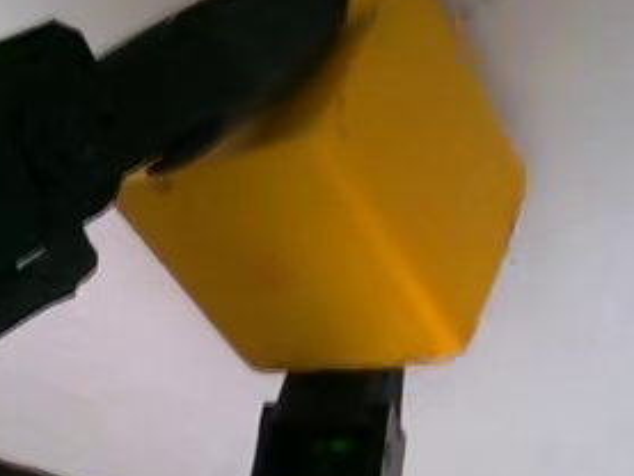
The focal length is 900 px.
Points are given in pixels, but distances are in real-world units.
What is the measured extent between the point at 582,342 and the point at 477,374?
4.2 cm

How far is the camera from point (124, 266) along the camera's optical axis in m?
0.318

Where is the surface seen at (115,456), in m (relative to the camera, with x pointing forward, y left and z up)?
(0.526, 0.121, -0.132)

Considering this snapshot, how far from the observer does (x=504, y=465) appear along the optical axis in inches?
13.23

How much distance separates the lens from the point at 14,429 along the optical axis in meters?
0.565

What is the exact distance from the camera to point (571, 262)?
227 millimetres

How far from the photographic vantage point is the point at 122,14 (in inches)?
8.03

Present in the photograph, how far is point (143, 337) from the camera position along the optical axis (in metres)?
0.362

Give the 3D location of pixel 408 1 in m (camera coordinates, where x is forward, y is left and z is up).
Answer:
(0.145, -0.013, 0.036)

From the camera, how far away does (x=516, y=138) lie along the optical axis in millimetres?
199

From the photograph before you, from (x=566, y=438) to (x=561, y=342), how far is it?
0.059 meters

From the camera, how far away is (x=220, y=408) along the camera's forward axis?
39.4 centimetres

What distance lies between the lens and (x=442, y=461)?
0.354 metres

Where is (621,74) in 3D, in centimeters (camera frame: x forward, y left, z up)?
(17.7, -5.5, 2.9)
